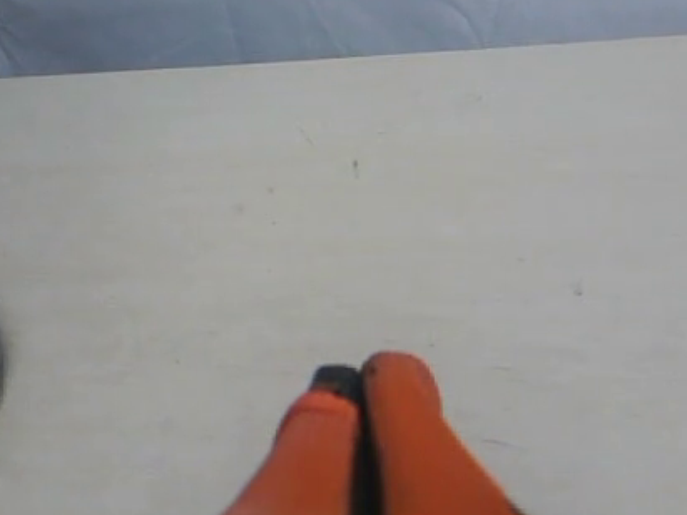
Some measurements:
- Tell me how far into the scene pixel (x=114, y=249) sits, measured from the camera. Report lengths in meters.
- Depth: 0.469 meters.
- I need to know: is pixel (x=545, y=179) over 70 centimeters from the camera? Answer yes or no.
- No
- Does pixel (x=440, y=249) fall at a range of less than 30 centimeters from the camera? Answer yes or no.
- No
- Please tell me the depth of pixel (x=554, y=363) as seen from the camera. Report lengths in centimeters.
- Roughly 37.2 centimeters.
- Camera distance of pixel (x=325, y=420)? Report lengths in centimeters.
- About 9.8 centimeters from the camera.
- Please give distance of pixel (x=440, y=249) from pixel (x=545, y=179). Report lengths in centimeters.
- Estimated: 9.4 centimeters.
